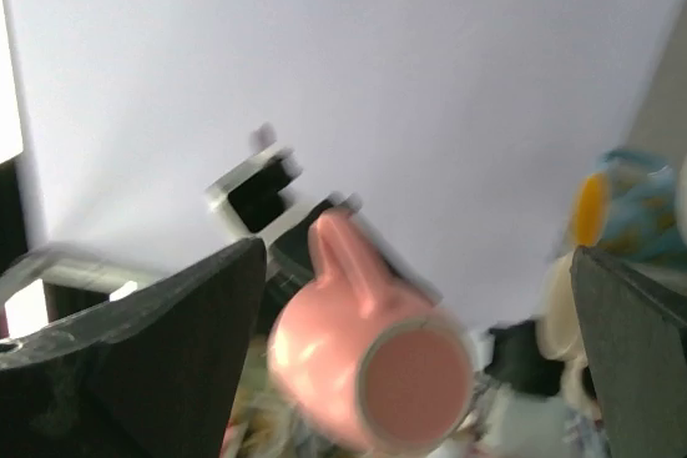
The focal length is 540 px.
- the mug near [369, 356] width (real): 94 millimetres.
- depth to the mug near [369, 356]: 209 millimetres.
